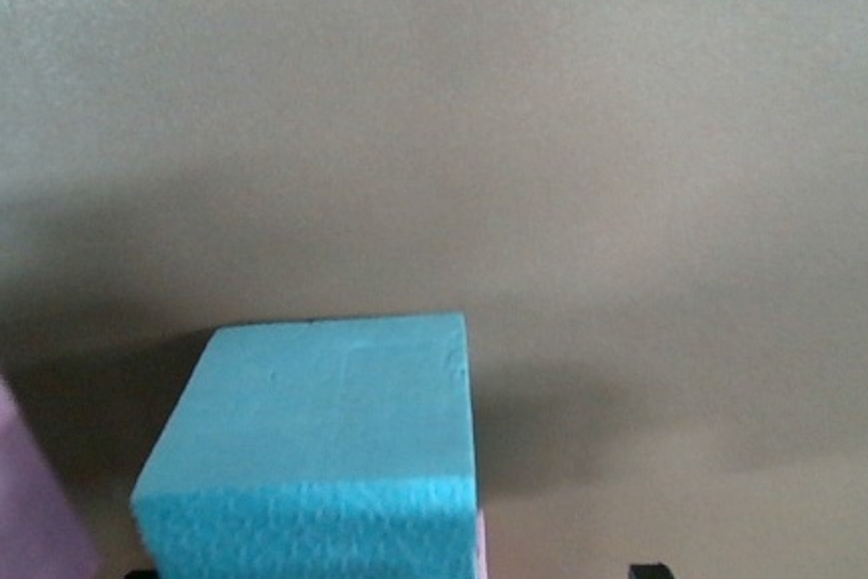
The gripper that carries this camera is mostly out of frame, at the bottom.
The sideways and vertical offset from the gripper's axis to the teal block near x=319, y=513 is 1.3 cm to the left and 2.5 cm up.
